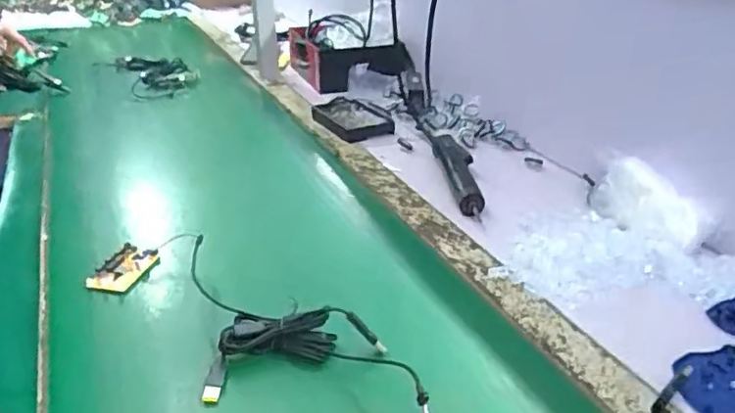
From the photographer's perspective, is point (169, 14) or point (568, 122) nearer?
point (568, 122)

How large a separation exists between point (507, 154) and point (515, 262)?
1.184 ft

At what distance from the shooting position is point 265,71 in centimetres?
143.6

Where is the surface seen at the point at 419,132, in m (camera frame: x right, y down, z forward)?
(0.091, -0.128, 1.040)

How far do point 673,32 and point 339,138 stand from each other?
55.9 cm

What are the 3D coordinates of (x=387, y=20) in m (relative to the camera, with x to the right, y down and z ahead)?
(0.045, -0.414, 1.335)

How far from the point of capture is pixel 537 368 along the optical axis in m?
0.525

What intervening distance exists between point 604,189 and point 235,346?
0.515m

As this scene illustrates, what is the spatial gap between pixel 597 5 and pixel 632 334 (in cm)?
65.1

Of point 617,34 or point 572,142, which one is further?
point 572,142

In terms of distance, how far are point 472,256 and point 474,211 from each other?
0.330 ft

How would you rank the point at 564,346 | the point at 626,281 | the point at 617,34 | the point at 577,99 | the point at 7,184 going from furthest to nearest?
the point at 577,99 → the point at 617,34 → the point at 7,184 → the point at 626,281 → the point at 564,346

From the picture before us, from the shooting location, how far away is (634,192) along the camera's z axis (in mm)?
740

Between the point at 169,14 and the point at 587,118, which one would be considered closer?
the point at 587,118

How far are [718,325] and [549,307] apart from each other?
0.163m

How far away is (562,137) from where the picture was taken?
1.279 metres

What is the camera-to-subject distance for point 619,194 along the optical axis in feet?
2.489

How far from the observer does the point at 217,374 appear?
510mm

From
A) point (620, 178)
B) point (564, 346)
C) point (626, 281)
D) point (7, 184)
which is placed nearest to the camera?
point (564, 346)

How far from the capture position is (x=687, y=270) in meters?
0.647

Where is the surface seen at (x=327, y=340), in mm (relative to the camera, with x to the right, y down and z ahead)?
(-36, 122, 548)

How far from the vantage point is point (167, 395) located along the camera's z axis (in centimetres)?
79.3

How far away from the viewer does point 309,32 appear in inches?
56.87
